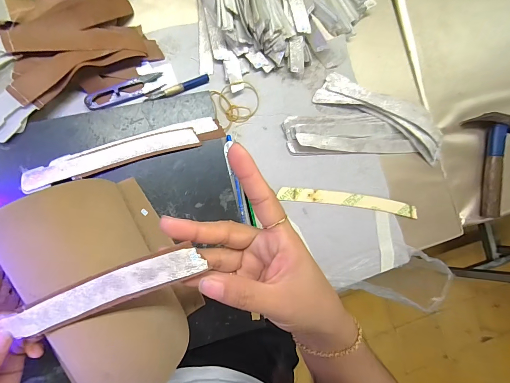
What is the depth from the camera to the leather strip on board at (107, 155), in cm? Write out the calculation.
Opposite edges: (21, 181), (218, 125)
Physical size across the view ≈ 24.1 cm
Size in the image = √((218 − 21)² + (181 − 125)²) = 205 px
Focal length ≈ 300 px
Depth = focal length × physical size / size in the image = 300 × 24.1 / 205 = 35.3 cm
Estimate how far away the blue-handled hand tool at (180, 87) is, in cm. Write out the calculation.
Opposite edges: (144, 101), (209, 77)
Physical size across the view ≈ 8.9 cm
Size in the image = √((209 − 144)² + (101 − 77)²) = 69 px
Depth = focal length × physical size / size in the image = 300 × 8.9 / 69 = 38.7 cm
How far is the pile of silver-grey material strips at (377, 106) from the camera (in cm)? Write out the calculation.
Opposite edges: (324, 81), (441, 143)
Physical size across the view ≈ 18.6 cm
Size in the image = √((441 − 324)² + (143 − 81)²) = 132 px
Depth = focal length × physical size / size in the image = 300 × 18.6 / 132 = 42.3 cm
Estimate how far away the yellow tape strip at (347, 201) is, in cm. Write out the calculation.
Opposite edges: (278, 192), (416, 210)
Physical size across the view ≈ 19.6 cm
Size in the image = √((416 − 278)² + (210 − 192)²) = 139 px
Depth = focal length × physical size / size in the image = 300 × 19.6 / 139 = 42.3 cm
